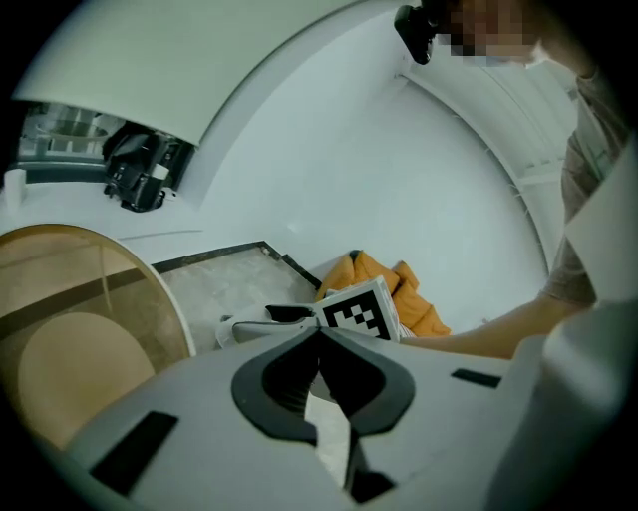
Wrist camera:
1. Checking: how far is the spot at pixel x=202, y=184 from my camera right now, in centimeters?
approx. 58.3 centimeters
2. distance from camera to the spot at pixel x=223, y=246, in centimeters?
approx. 101.2 centimeters
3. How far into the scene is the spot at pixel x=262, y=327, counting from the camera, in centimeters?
approx. 15.5 centimeters
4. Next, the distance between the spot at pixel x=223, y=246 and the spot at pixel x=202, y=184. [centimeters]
approx. 53.0 centimeters
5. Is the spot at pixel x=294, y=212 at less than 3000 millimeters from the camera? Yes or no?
yes
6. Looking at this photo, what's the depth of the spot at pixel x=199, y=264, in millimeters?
approx. 857 millimeters
